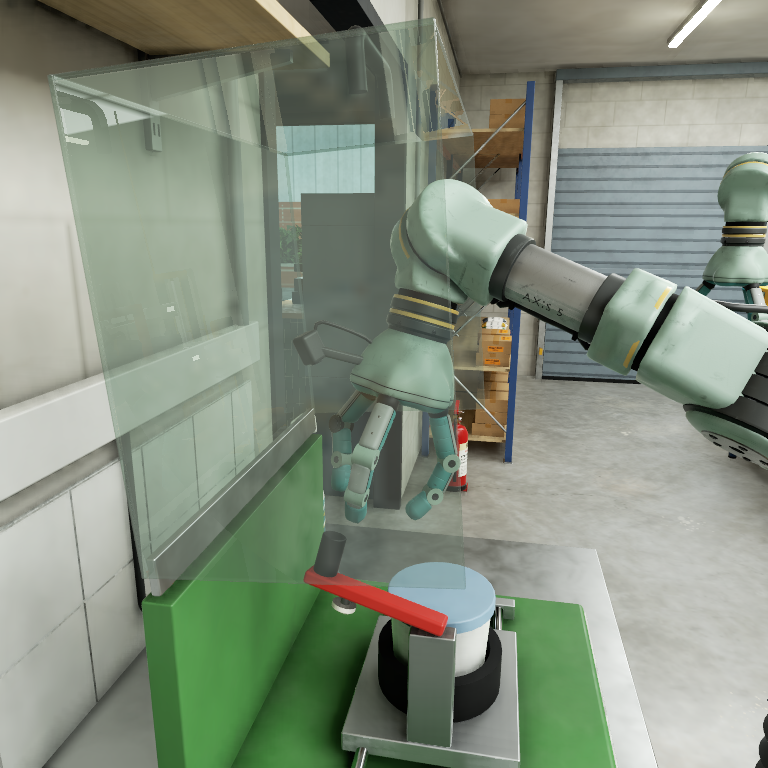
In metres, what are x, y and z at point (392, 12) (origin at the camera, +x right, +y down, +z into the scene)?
(0.034, -1.508, 2.509)

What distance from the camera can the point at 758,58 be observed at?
5.24 m

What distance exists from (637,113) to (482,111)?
4.631ft

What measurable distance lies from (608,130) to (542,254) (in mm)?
6063

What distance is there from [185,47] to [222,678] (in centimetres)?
73.8

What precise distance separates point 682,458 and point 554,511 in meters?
1.35

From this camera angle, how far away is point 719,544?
9.944 ft

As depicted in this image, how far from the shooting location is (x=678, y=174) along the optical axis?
18.710 ft

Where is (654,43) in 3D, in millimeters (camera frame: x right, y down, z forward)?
(2117, -2665, 4838)

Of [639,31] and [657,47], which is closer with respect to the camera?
[639,31]

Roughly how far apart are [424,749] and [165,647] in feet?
0.84

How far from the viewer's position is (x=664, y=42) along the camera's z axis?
481.0 centimetres

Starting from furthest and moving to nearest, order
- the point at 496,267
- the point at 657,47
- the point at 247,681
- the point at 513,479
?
1. the point at 657,47
2. the point at 513,479
3. the point at 247,681
4. the point at 496,267

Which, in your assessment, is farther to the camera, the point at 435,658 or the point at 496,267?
the point at 435,658

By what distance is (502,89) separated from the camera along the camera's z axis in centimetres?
583.8

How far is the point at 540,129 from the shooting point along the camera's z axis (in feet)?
19.23

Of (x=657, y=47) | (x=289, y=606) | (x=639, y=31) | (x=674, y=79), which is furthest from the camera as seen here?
(x=674, y=79)

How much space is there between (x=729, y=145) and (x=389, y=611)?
641.2cm

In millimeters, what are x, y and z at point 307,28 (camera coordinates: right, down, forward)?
(-441, -2048, 3561)

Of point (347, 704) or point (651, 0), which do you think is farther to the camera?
point (651, 0)

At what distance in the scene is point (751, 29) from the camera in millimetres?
4480

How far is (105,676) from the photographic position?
813 millimetres

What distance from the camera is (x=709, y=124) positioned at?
5593 millimetres
